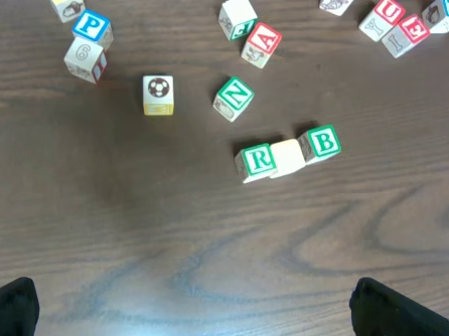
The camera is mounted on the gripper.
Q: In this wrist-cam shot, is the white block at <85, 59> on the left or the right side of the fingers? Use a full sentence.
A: To line up with the white block at <85, 59>, the gripper must shift left.
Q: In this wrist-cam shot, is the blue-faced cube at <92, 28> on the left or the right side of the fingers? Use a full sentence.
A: To line up with the blue-faced cube at <92, 28>, the gripper must shift left.
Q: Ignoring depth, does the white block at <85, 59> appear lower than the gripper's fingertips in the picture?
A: No.
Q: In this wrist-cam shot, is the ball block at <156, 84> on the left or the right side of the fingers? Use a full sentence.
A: To line up with the ball block at <156, 84>, the gripper must shift left.
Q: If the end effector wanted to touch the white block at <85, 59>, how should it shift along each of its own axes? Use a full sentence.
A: The hand-frame displacement from the fingertips to the white block at <85, 59> is 10.6 cm left, 3.8 cm up and 27.3 cm forward.
